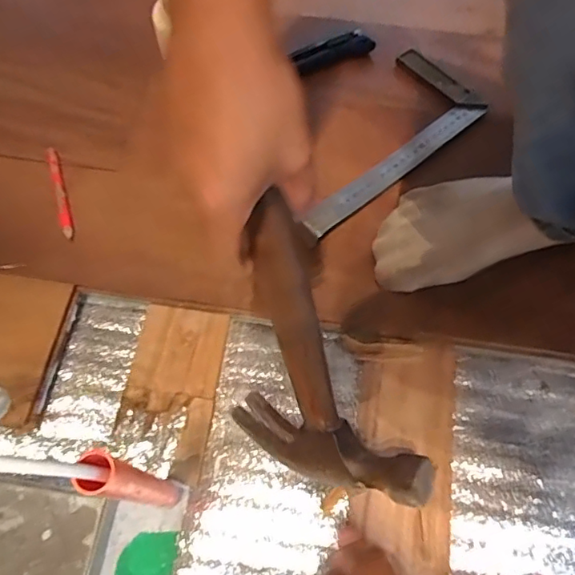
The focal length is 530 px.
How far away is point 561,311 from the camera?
0.49 metres

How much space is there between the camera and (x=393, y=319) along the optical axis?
0.49 m

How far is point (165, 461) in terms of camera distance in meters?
0.45

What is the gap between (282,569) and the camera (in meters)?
0.41

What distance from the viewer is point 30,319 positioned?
48.2cm

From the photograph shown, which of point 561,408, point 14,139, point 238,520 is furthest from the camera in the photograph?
point 14,139

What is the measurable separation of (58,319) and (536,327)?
435mm

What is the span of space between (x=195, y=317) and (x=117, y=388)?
0.09 meters

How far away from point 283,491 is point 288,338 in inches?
6.50

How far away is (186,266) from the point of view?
513 mm

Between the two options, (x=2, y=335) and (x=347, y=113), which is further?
(x=347, y=113)

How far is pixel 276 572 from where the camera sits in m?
0.41

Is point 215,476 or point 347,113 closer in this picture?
point 215,476

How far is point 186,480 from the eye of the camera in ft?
1.44

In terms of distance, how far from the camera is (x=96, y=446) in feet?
1.50

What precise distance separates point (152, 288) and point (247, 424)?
0.17 m

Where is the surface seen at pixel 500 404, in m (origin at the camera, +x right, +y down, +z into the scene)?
(0.191, 0.105, 0.476)

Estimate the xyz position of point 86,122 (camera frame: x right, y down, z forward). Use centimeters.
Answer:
(-21.8, -17.9, 57.7)

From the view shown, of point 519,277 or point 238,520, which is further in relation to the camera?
point 519,277

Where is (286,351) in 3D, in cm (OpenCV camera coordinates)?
(-0.1, 4.2, 34.7)

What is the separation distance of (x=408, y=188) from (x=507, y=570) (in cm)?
34.7

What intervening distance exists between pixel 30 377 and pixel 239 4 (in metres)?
0.35

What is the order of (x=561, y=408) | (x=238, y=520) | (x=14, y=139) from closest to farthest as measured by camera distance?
(x=238, y=520), (x=561, y=408), (x=14, y=139)
